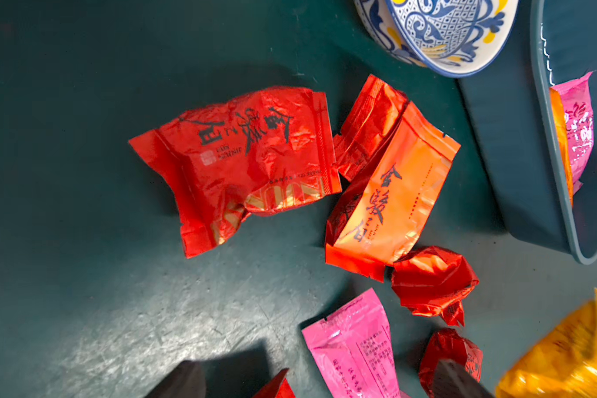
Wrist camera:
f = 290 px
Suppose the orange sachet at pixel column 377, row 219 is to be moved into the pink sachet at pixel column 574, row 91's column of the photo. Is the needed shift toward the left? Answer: no
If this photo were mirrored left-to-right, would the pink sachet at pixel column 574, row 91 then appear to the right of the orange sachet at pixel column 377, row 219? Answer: no
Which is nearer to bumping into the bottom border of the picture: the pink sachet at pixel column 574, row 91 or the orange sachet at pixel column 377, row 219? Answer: the orange sachet
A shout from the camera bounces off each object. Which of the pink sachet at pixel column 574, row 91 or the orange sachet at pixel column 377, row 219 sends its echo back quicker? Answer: the orange sachet
